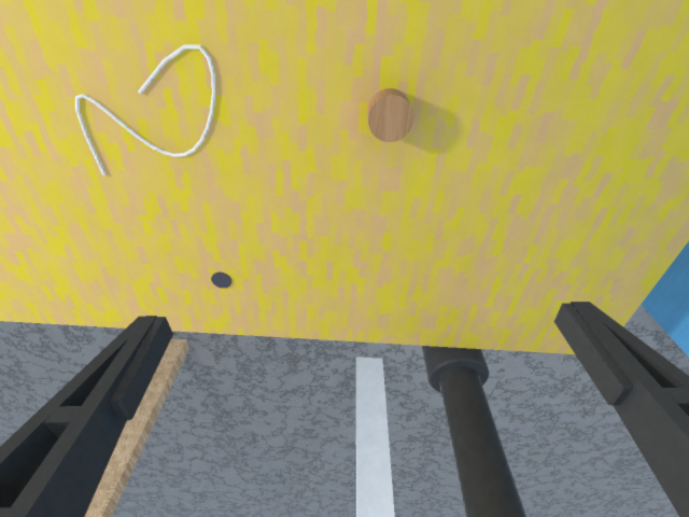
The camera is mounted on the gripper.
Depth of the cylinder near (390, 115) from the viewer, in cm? 31.2 cm
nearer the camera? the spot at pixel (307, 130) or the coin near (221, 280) the spot at pixel (307, 130)
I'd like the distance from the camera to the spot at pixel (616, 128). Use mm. 340 mm
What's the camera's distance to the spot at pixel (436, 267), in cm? 44.2 cm
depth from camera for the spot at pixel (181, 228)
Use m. 0.417 m
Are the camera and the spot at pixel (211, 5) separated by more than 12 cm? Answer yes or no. yes
